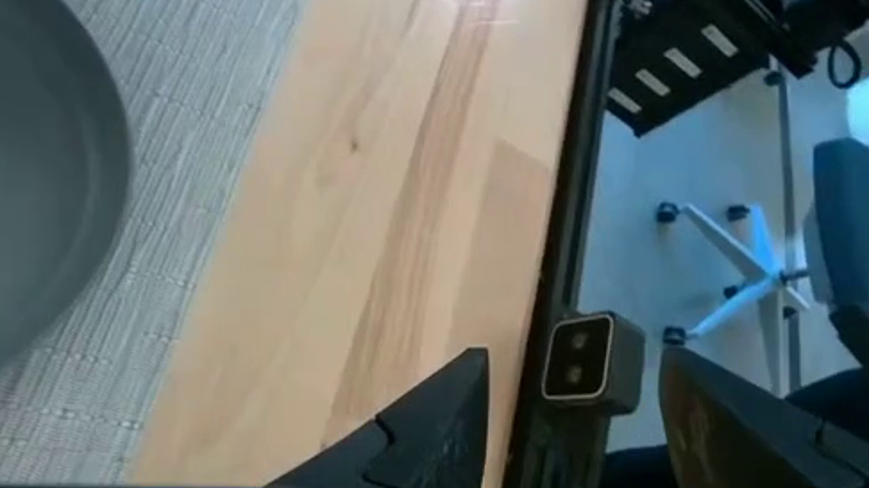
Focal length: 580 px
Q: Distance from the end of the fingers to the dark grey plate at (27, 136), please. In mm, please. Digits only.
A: 225
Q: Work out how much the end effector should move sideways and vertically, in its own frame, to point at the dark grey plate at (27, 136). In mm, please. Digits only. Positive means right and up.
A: -188, 29
